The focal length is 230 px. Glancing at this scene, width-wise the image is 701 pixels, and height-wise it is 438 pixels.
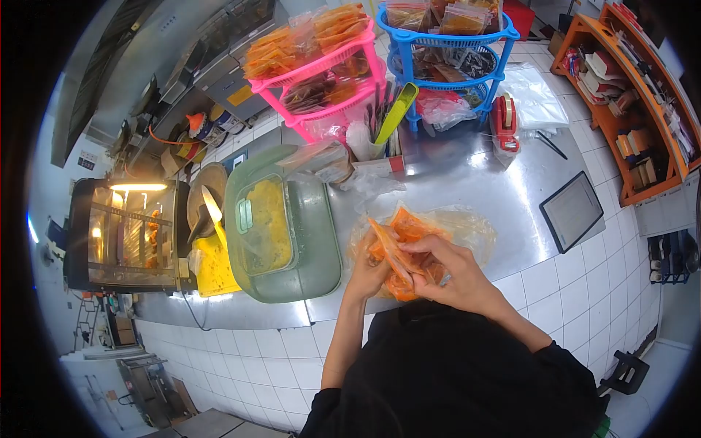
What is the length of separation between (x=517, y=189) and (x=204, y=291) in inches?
45.75

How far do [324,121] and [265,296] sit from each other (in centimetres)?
55.5

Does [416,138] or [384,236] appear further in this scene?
[416,138]

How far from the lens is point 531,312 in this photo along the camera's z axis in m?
1.123

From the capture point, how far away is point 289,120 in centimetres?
46.4

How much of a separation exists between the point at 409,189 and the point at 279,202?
1.197 feet

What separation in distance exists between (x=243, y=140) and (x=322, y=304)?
6.809 ft

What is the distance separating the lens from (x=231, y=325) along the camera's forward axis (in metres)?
0.647

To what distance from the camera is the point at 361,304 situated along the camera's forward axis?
0.343 meters

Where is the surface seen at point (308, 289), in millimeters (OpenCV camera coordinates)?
(-180, 202, 589)

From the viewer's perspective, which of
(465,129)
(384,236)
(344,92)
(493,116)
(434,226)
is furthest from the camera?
(465,129)

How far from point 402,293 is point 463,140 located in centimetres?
50.6

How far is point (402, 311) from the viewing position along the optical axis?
0.421 meters

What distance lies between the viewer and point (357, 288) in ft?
1.101

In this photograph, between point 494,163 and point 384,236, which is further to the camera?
point 494,163

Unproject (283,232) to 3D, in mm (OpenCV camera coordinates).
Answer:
(-238, 40, 570)

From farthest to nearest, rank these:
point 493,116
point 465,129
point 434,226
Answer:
point 465,129 > point 493,116 > point 434,226

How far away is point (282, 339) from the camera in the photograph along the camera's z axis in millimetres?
1446

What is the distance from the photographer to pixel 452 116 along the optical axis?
1.588 ft

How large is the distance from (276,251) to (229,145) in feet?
6.865

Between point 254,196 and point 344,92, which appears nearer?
point 344,92

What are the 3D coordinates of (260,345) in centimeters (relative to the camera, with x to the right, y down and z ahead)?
(-94.6, 107.7, 149.2)

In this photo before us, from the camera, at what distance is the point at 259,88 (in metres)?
0.335
